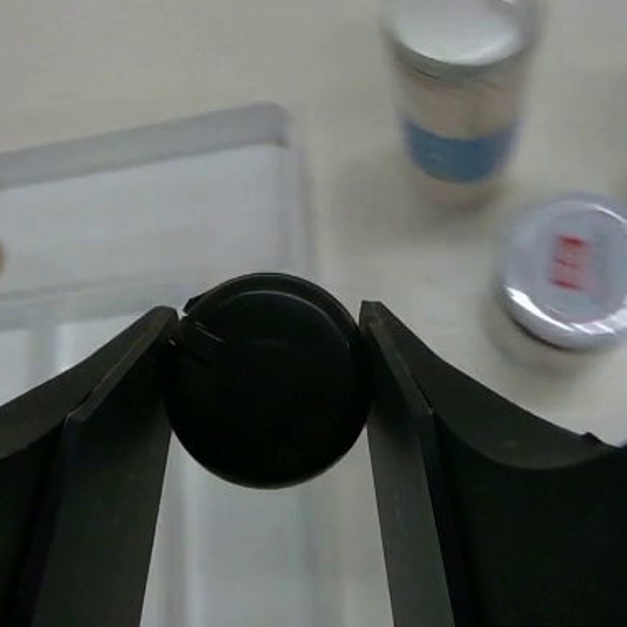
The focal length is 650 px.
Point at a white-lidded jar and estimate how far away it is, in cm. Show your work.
Location: (462, 5)
Opposite edges: (390, 52), (525, 84)
Size in pixels = sqrt((525 - 390)^2 + (84 - 52)^2) = 139 px
Real size: about 5.6 cm
Distance = focal length * real size / size in pixels = 650 * 5.6 / 139 = 26.2 cm
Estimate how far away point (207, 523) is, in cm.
34.3
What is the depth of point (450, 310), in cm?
35.1
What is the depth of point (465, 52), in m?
0.233
